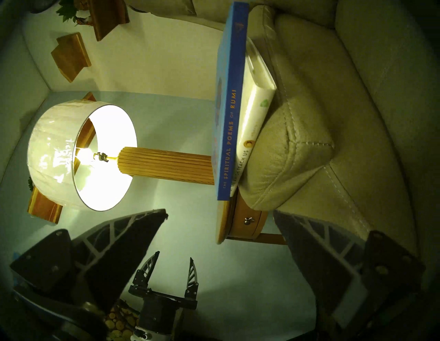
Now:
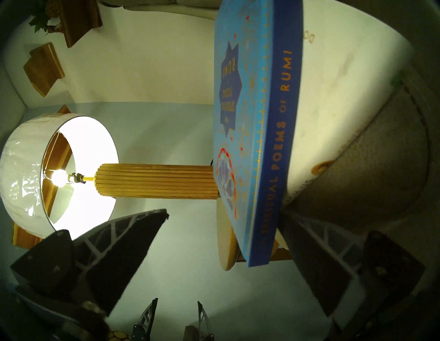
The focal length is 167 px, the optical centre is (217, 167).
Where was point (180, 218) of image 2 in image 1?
[185, 198]
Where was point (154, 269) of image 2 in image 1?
[158, 243]
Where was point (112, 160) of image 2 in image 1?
[131, 144]
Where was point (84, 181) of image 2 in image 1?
[107, 160]
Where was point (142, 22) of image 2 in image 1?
[166, 22]
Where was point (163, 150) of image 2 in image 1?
[176, 140]
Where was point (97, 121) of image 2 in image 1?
[122, 110]
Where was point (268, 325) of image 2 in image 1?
[253, 308]
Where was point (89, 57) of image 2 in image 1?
[115, 50]
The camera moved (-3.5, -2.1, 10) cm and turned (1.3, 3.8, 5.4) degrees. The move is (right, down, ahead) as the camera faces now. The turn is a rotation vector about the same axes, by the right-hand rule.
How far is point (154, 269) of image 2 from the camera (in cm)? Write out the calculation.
Match in image 1: (158, 243)
Lens distortion: too large to triangulate
Depth by eye ≈ 73.0 cm
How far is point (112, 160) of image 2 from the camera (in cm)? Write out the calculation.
Match in image 1: (131, 144)
Lens distortion: too large to triangulate
Depth by eye ≈ 73.5 cm
